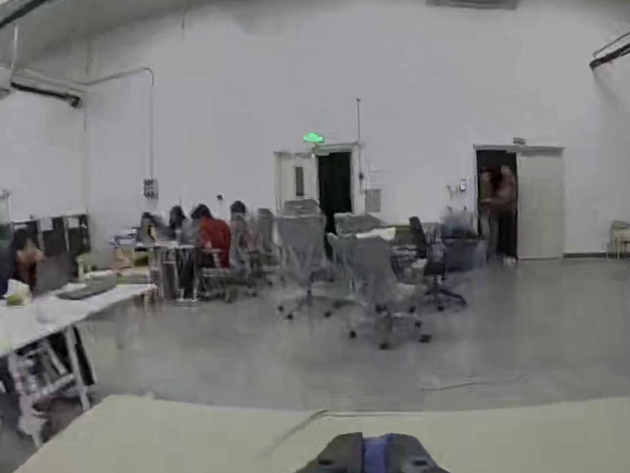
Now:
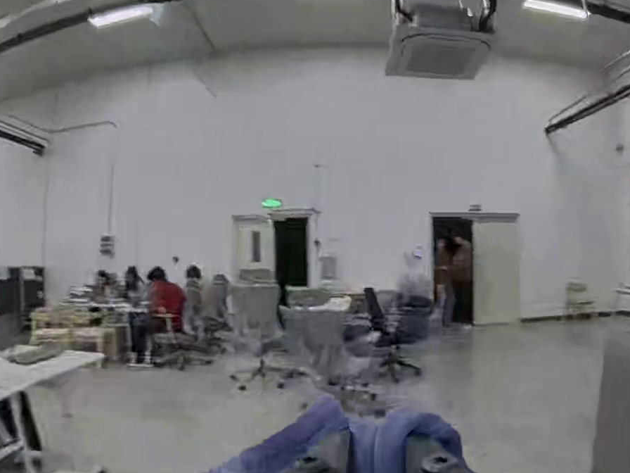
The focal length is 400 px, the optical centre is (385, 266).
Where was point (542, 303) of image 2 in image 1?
[586, 239]
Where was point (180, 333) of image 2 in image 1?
[227, 268]
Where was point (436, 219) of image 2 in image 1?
[480, 152]
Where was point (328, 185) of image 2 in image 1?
[369, 119]
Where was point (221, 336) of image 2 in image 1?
[267, 270]
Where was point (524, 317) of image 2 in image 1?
[567, 252]
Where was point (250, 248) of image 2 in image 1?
[294, 182]
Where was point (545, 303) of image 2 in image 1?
[589, 239]
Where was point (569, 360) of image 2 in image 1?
[614, 296]
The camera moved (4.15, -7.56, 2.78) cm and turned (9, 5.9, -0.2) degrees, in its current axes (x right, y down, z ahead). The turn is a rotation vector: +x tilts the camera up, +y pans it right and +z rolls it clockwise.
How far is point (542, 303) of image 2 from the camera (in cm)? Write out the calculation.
In image 1: (586, 239)
Lens distortion: too large to triangulate
Depth ≈ 643.6 cm
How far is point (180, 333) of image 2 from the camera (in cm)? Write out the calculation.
In image 1: (227, 268)
Lens distortion: too large to triangulate
Depth ≈ 451.3 cm
